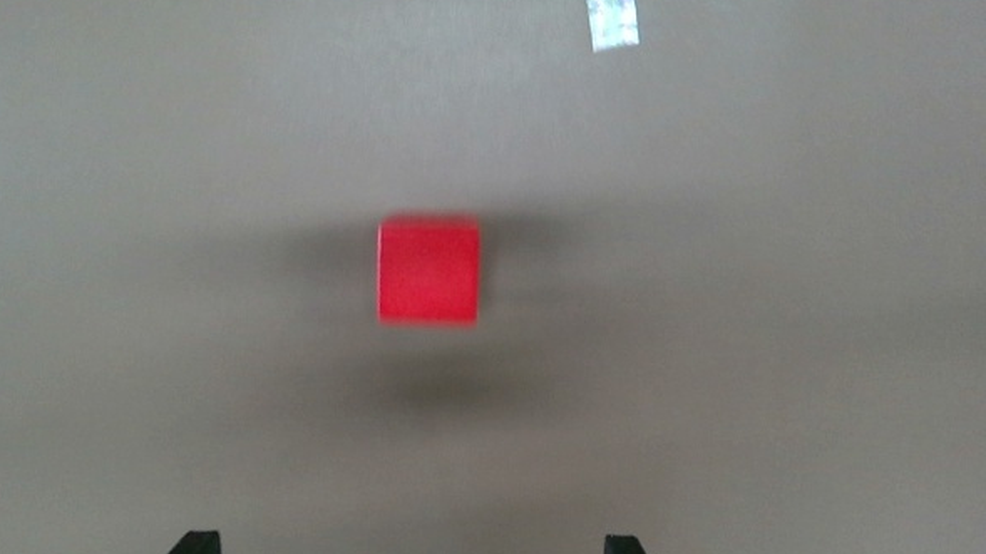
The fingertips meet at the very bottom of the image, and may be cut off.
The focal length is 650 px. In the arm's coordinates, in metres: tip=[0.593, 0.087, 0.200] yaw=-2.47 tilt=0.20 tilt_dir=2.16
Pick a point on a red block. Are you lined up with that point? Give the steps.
Red block: pixel (429, 253)
Spot straight below the gripper: (442, 310)
Error right in the picture ≈ -0.003 m
Error up in the picture ≈ 0.043 m
Picture right, in the arm's axes = (cos(yaw), sin(yaw)) = (cos(-2.47), sin(-2.47)) = (-0.783, -0.622)
Picture up, in the arm's axes = (-sin(yaw), cos(yaw)) = (0.622, -0.783)
Move = error right × picture right + error up × picture up = -0.003 × (-0.783, -0.622) + 0.043 × (0.622, -0.783) = (0.029, -0.032) m
Target = tip + move = (0.593, 0.087) + (0.029, -0.032) = (0.622, 0.055) m
Distance to move = √(0.029² + (-0.032)²) = 0.043 m
Lined up (within 0.02 m)? 0.043 ≥ 0.02, so no
